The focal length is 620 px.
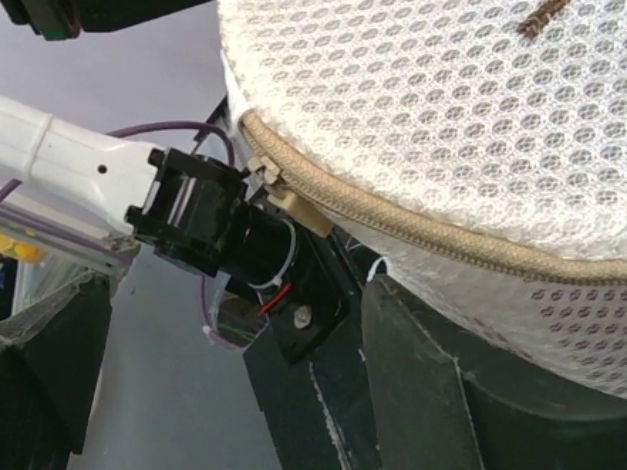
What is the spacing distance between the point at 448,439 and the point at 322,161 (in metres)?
0.051

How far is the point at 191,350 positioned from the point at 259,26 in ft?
1.690

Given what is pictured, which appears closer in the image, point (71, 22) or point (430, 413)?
point (430, 413)

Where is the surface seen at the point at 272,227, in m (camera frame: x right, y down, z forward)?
(-0.034, -0.006, 0.492)

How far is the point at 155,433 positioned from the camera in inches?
23.42

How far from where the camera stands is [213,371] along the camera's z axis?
0.563m

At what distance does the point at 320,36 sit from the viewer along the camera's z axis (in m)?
0.124

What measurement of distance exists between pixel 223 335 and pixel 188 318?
0.081 metres

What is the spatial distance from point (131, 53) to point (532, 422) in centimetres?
70.6

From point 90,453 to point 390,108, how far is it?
0.689m

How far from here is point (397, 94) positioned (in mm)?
113

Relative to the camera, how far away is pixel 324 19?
0.126 m

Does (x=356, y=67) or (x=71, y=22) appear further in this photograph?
(x=71, y=22)

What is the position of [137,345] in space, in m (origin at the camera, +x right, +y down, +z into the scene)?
(-0.204, 0.128, 0.701)

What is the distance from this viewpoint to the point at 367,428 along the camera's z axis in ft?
1.337

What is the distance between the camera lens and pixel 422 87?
0.113 meters

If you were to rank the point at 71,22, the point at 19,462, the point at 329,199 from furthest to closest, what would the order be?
the point at 71,22, the point at 329,199, the point at 19,462

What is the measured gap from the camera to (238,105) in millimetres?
123

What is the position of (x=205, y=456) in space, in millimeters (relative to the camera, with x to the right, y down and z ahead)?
(-93, 188, 523)

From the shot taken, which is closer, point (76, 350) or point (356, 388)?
point (76, 350)

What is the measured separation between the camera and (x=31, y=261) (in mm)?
1022

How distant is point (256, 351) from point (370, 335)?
0.399 meters

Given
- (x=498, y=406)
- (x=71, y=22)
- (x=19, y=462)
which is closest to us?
(x=498, y=406)
